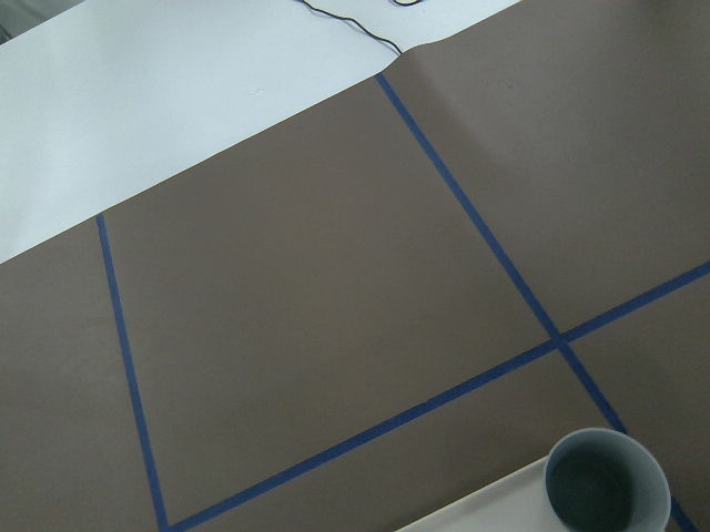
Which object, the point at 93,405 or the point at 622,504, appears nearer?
the point at 622,504

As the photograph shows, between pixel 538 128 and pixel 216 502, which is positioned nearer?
pixel 216 502

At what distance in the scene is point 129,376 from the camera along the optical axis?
548 mm

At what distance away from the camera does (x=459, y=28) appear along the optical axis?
2.616 ft

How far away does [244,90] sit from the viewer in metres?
0.846

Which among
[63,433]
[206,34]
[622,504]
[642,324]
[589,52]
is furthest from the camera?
[206,34]

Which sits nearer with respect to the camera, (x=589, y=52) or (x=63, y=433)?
(x=63, y=433)

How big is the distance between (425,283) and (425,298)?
0.055 feet

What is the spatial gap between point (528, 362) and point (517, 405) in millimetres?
39

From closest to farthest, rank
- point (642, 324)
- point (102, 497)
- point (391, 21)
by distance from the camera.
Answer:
point (642, 324) → point (102, 497) → point (391, 21)

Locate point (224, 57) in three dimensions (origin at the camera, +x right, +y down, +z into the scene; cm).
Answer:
(-22.7, -36.8, 89.3)

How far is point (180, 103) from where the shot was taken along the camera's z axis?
2.847ft

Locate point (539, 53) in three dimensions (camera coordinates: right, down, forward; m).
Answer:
(0.216, -0.253, 0.606)

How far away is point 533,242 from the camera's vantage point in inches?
20.02

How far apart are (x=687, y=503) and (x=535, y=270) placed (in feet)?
0.725

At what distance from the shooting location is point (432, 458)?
44.5cm

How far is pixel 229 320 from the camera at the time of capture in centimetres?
54.9

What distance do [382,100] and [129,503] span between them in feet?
1.693

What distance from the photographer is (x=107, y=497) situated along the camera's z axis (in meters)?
0.496

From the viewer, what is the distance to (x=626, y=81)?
22.15 inches

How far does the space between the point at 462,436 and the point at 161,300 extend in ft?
1.164

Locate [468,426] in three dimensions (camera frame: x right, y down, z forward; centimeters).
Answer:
(9.8, 13.7, 44.9)

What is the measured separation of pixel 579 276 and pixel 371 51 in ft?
1.711
